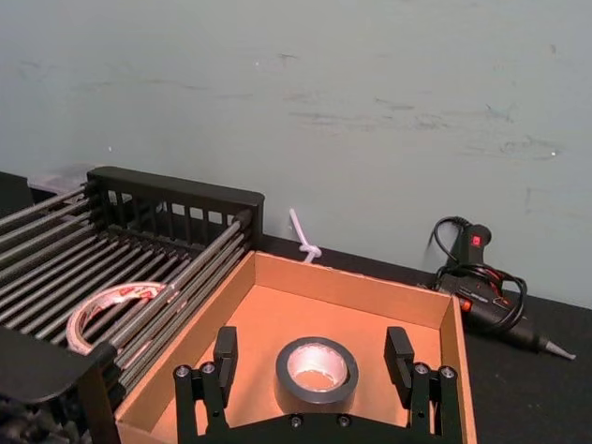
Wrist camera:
Question: Give me the range from the camera to the surface at (279,165). [cm] Digits only.
Answer: 45.2

Question: Is the surface at (153,100) further away from the camera than the surface at (267,10)?
Answer: yes

Question: What is the depth value of the surface at (563,301)? [cm] Digits only.
Answer: 39.5

Question: Give me the range from the camera to the surface at (472,259). [cm] Digits only.
Answer: 35.6

Question: What's the distance between the surface at (326,354) and the surface at (279,165)? [cm] Digits only.
Answer: 24.6

